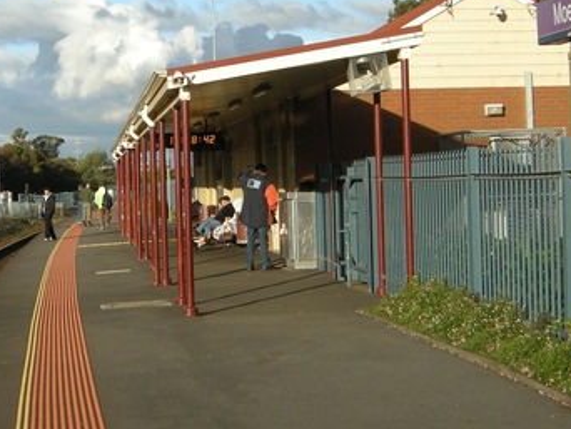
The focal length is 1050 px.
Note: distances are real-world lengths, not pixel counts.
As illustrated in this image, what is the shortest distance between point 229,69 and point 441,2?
11712 mm

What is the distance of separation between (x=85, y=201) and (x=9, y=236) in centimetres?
2659

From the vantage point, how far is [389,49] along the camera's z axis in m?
14.8

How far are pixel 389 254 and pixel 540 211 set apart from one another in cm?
488

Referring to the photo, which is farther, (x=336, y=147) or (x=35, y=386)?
(x=336, y=147)

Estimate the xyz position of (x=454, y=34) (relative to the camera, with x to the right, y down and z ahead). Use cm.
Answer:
(392, -419, 2448)

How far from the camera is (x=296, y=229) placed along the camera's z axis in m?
19.3

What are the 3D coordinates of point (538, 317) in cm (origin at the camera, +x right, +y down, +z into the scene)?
(241, 98, 1020)

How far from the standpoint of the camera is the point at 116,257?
2626 centimetres

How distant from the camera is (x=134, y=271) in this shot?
71.3 ft

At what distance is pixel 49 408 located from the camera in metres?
8.61

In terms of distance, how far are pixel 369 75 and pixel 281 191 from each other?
32.6ft

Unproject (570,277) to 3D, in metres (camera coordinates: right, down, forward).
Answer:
(2.53, 0.56, 9.53)

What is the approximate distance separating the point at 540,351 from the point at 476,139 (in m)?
14.0

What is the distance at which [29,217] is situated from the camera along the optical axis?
207 ft

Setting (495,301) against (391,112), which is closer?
(495,301)

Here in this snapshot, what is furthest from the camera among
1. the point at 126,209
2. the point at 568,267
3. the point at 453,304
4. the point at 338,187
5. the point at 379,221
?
the point at 126,209

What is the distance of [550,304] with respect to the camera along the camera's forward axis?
1007cm

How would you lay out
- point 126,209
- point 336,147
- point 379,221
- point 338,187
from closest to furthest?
point 379,221 < point 338,187 < point 336,147 < point 126,209

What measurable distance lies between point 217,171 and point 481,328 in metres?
26.2

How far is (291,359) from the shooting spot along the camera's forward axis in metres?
10.3

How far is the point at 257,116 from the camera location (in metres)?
27.8
